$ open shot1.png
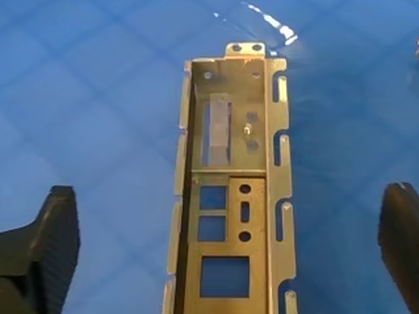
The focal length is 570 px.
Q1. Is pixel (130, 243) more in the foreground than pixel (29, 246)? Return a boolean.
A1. false

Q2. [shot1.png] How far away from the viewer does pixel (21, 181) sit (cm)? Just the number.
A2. 19.7

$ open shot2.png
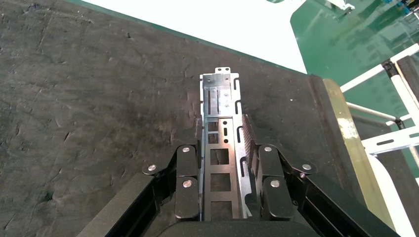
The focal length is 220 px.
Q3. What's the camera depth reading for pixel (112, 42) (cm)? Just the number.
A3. 19.4

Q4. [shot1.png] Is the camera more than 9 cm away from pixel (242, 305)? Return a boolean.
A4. true

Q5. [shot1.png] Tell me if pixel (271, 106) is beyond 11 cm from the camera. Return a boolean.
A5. true

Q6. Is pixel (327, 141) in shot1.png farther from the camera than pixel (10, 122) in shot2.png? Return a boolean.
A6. true

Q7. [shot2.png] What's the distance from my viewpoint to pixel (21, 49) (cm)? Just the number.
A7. 15.7

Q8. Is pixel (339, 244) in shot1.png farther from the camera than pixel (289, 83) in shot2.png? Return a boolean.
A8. false

